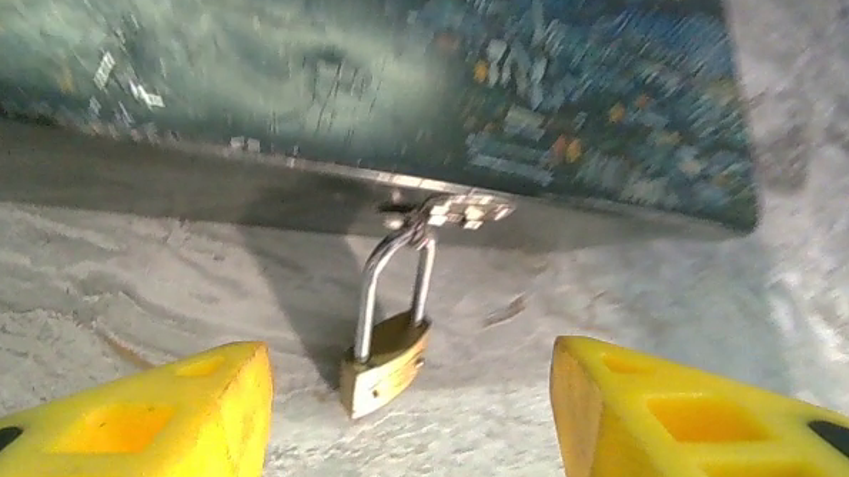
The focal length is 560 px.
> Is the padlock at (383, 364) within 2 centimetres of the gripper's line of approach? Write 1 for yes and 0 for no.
0
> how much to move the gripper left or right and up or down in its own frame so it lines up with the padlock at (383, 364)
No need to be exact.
It's 1 centimetre left and 5 centimetres down.
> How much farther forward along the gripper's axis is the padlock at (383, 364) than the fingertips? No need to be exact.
The padlock at (383, 364) is 5 centimetres ahead.
